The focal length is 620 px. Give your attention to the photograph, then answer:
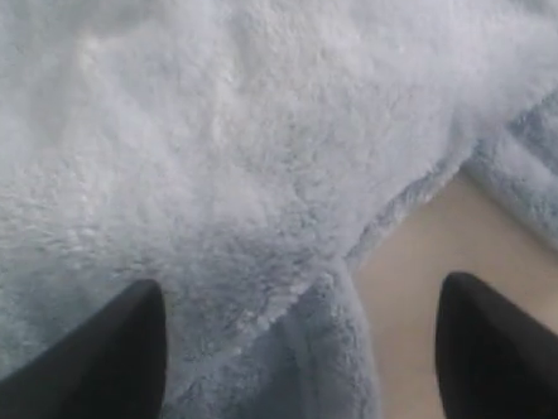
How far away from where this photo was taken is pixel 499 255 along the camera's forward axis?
19.5 cm

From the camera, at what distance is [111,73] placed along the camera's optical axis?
0.158 metres

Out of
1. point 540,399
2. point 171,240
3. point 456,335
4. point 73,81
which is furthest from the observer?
point 73,81

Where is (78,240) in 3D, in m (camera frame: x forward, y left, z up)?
(0.140, 0.044, -0.007)

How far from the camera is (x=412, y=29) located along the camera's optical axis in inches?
6.08

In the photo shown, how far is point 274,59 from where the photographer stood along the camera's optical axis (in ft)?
0.497

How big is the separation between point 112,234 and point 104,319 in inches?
1.72

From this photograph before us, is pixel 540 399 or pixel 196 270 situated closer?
pixel 540 399

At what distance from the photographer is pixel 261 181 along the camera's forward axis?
0.140 m

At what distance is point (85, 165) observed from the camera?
0.483 feet

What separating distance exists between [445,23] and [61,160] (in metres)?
0.101

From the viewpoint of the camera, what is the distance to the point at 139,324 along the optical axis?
10.2 centimetres

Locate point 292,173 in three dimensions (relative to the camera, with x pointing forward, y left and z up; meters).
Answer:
(0.141, -0.003, 0.008)

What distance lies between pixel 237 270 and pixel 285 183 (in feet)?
0.073

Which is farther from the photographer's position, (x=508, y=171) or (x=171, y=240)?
(x=508, y=171)

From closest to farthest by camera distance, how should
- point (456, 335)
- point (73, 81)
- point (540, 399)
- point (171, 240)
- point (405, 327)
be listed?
point (540, 399)
point (456, 335)
point (171, 240)
point (73, 81)
point (405, 327)

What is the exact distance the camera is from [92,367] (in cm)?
8.4

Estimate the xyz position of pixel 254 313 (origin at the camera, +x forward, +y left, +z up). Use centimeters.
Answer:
(14.4, 0.6, -2.4)

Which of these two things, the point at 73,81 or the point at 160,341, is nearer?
the point at 160,341

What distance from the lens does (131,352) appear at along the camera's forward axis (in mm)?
99

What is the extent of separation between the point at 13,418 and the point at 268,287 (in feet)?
0.251

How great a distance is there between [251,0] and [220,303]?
3.12 inches
